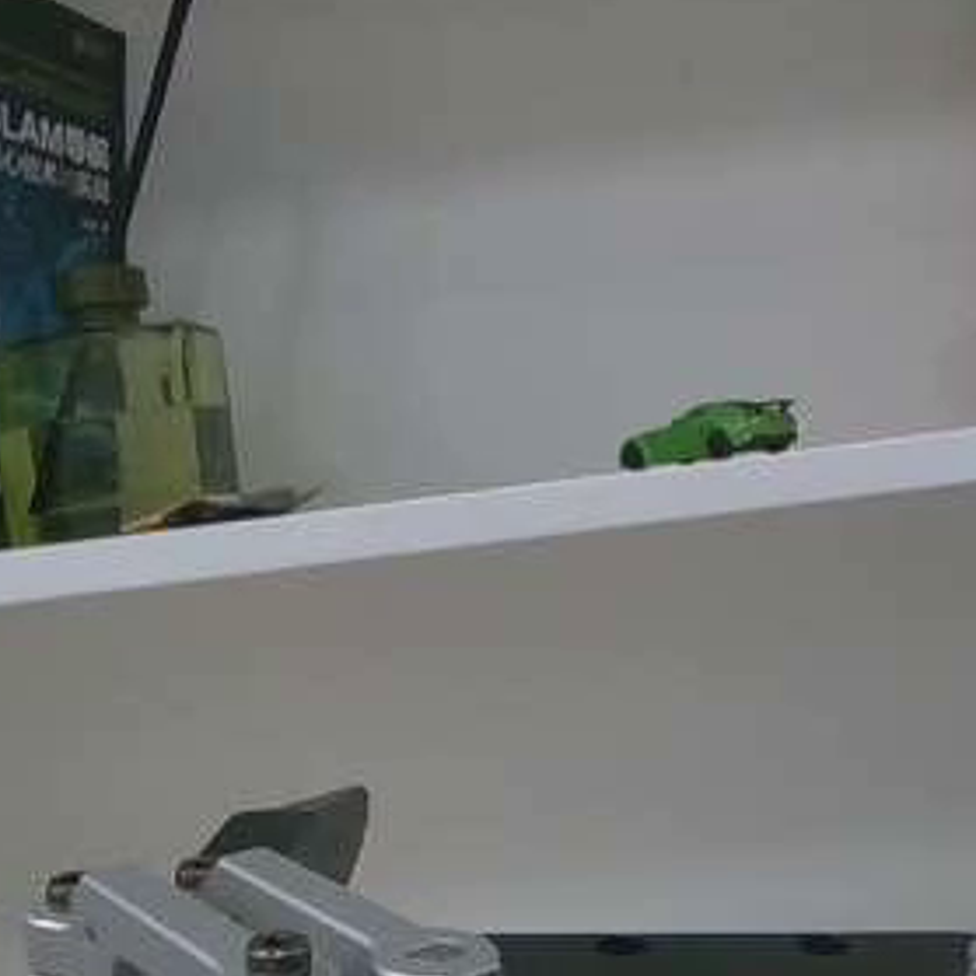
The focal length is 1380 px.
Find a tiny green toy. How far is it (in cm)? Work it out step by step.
Location: (722, 428)
Edges: (625, 442), (795, 420)
Span in the image = √((795 - 625)² + (442 - 420)²) = 171 px
Physical span ≈ 7.5 cm
Depth = focal length · physical span / span in the image = 1380 · 7.5 / 171 = 60.5 cm
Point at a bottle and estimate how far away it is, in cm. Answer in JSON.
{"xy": [113, 418], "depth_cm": 58.3}
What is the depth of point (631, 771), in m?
0.71
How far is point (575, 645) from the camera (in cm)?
71.1
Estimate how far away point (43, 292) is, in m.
0.64
